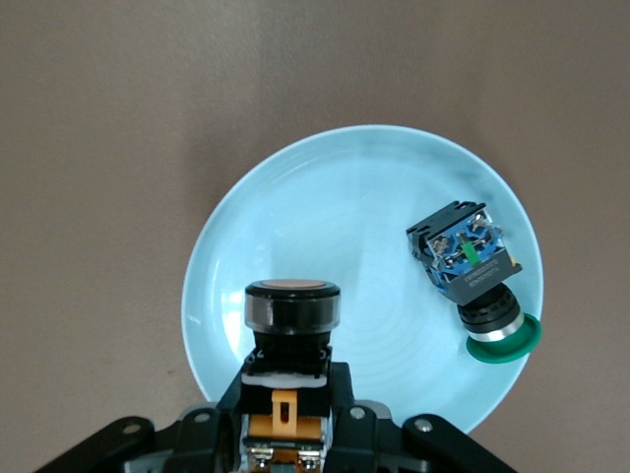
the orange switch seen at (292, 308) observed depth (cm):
13.1
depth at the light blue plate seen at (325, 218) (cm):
19.5
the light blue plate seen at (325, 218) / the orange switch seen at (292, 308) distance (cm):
7.3
